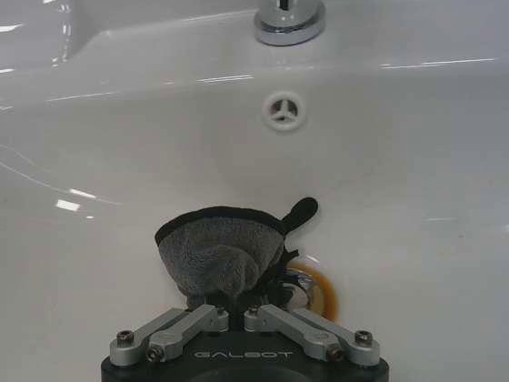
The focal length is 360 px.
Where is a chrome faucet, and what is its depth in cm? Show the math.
Position in the image: (289, 19)
Endpoints: (254, 22), (324, 22)
Size in pixels = 324 - 254 = 70 px
Physical size ≈ 4.8 cm
Depth = focal length * physical size / size in pixels = 360 * 4.8 / 70 = 24.7 cm
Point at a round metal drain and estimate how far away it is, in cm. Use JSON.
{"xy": [314, 286], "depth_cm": 26.5}
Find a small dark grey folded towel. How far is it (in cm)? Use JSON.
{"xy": [218, 249], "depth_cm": 20.6}
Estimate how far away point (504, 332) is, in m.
0.22
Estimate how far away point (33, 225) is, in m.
0.31
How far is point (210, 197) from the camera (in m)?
0.29
